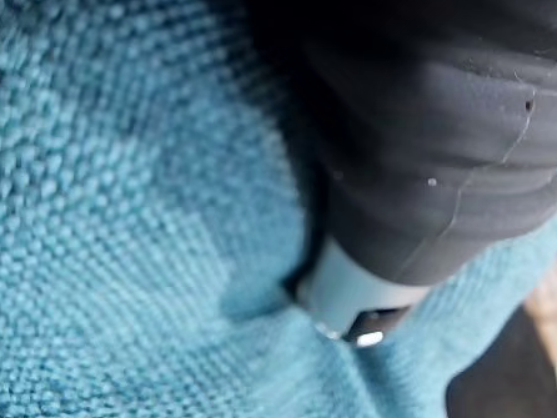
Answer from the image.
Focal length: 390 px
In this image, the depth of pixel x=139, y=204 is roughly 3.0 in.
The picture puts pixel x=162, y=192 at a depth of 3.0 in.
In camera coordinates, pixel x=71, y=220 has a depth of 2.9 in.
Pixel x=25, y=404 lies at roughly 3.2 in from the camera.
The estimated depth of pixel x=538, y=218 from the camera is 2.8 in.
